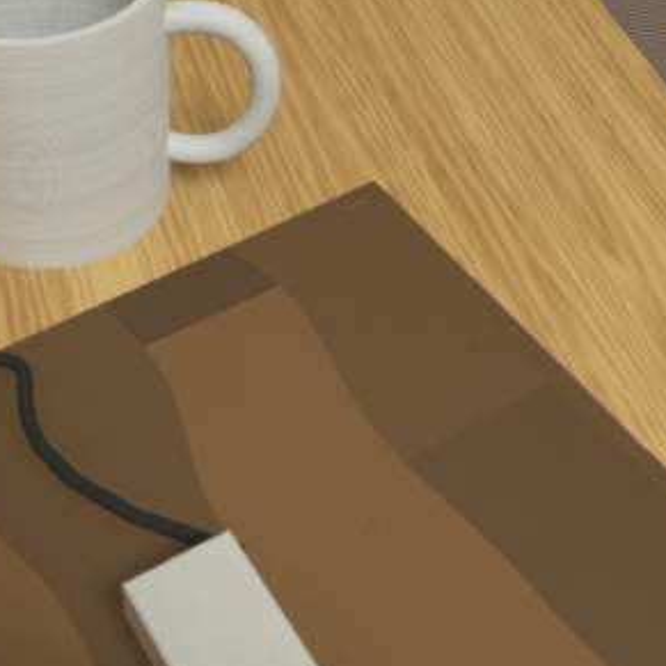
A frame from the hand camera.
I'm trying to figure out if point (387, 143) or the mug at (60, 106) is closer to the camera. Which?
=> the mug at (60, 106)
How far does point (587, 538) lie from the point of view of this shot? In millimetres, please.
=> Close to 308 mm.
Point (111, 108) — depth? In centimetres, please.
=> 30.9 cm from the camera.
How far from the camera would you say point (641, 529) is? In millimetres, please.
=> I'd say 312 mm.
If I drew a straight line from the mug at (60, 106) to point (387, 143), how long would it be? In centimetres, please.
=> Around 14.8 cm.
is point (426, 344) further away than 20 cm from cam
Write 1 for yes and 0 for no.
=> 1
